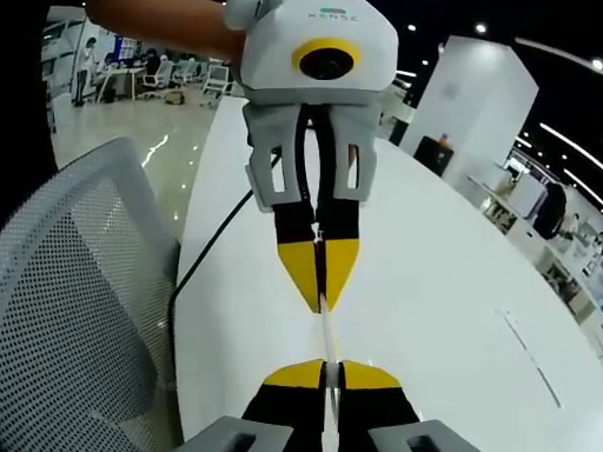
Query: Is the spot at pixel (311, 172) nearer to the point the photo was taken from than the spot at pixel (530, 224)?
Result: yep
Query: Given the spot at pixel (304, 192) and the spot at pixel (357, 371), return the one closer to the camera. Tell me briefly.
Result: That's the spot at pixel (357, 371).
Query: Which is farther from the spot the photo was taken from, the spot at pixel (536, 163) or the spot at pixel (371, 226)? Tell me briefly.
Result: The farther one is the spot at pixel (536, 163).
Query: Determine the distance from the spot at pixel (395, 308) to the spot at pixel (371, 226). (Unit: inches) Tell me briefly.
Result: 8 inches
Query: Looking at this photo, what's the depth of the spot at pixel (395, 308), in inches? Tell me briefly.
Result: I'd estimate 13 inches.
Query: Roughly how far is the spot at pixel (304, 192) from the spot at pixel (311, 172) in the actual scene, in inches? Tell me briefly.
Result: ~20 inches
